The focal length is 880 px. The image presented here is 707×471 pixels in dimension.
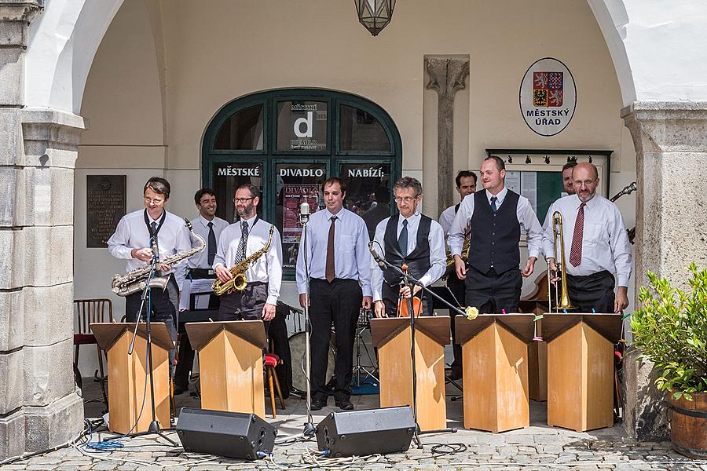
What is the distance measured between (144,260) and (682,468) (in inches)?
170

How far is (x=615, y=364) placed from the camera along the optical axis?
7301 millimetres

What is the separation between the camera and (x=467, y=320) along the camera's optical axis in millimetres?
6930

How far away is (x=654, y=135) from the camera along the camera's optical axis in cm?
660

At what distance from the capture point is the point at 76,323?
9789 mm

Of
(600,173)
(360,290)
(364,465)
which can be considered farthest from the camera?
(600,173)

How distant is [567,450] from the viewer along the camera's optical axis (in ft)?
21.1

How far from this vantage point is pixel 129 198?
9836 millimetres

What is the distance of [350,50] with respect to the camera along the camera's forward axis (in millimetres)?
9773

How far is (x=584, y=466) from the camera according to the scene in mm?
6074

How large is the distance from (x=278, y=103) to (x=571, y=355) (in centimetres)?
465

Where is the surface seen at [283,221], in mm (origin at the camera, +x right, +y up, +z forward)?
(-787, 156, 9977)

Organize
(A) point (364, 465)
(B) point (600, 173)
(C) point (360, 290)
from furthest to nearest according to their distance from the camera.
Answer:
(B) point (600, 173) > (C) point (360, 290) > (A) point (364, 465)

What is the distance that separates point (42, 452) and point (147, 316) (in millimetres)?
1254

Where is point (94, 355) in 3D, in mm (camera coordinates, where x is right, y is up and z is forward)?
(-2858, -1323, 9734)

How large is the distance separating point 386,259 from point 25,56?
129 inches

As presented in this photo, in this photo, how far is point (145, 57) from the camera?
31.8 feet

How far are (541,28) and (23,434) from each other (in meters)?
6.62

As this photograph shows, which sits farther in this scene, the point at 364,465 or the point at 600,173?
the point at 600,173

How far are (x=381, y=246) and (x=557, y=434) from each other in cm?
211

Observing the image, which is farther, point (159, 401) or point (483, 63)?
point (483, 63)

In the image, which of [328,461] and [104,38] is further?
[104,38]

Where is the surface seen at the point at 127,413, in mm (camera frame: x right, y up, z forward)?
(-1795, -1414, 7004)
